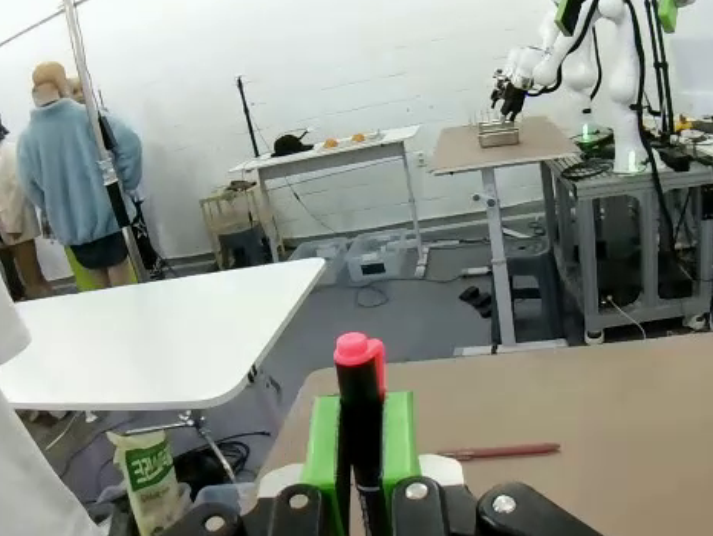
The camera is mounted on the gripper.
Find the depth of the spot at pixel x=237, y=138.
Looks like 420.6 cm.
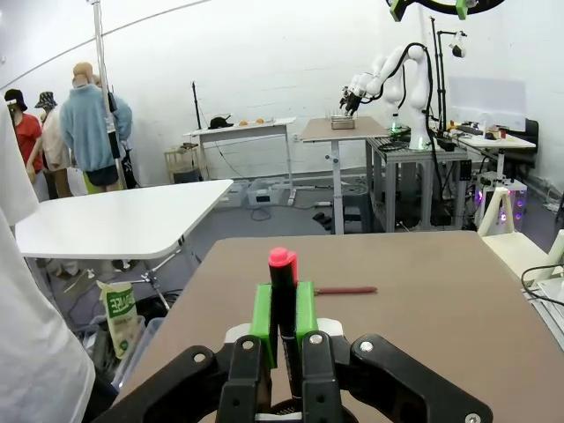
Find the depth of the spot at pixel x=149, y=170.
Looks like 431.6 cm.
